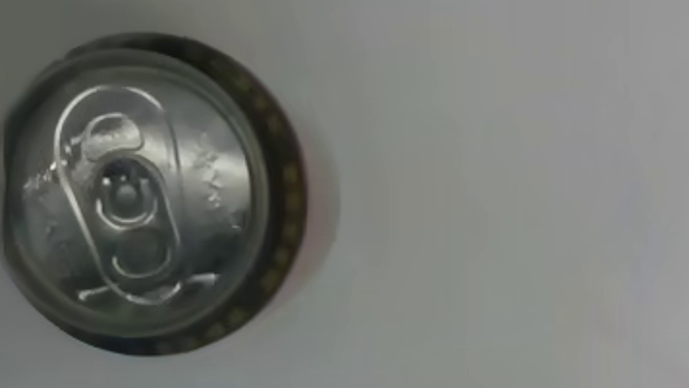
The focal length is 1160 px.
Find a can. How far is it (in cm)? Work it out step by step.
Pixel: (149, 176)
Opposite edges: (148, 33), (148, 354)
Size in the image = 354 − 33 = 321 px
Physical size ≈ 6.2 cm
Distance from the camera = focal length × physical size / size in the image = 1160 × 6.2 / 321 = 22.4 cm
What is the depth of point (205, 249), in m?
0.221
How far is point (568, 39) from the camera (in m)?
0.320
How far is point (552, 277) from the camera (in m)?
0.321
